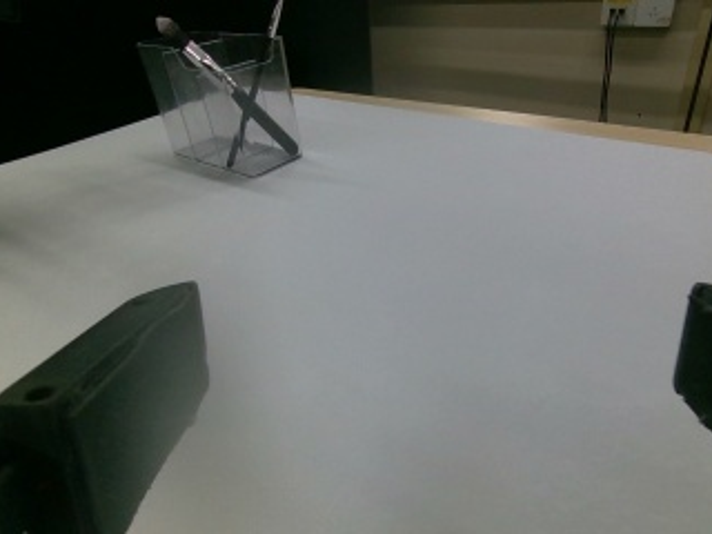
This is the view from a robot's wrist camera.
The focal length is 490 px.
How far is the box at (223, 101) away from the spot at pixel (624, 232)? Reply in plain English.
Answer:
That's roughly 30.1 centimeters.
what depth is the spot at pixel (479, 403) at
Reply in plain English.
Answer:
It's roughly 18.8 centimeters from the lens.
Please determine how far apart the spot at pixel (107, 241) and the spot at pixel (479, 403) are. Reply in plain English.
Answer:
It comes to 27.9 centimeters.
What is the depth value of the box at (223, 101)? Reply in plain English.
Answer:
That's 38.1 centimeters.
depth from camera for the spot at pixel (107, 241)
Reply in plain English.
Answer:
34.6 centimeters or so.
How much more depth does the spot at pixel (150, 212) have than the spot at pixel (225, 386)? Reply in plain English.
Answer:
The spot at pixel (150, 212) is 16.1 centimeters farther back.
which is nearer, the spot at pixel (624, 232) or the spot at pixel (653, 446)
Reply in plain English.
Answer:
The spot at pixel (653, 446) is in front.
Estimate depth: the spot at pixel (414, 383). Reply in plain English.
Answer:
20.2 centimeters or so.
